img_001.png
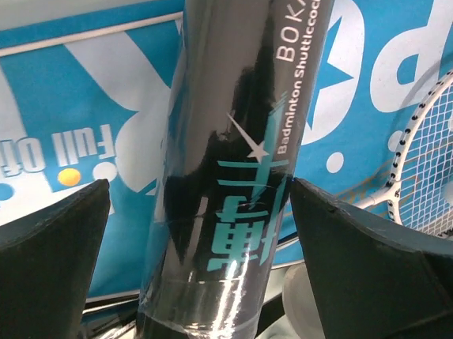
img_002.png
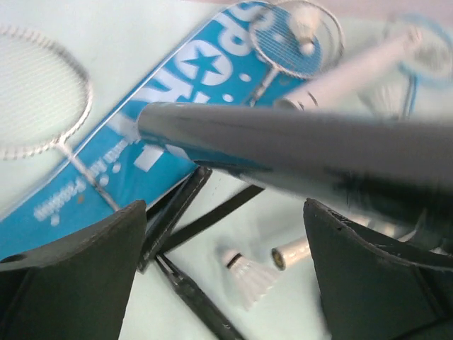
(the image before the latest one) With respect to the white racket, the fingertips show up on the left side of the frame.
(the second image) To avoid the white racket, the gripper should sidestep right.
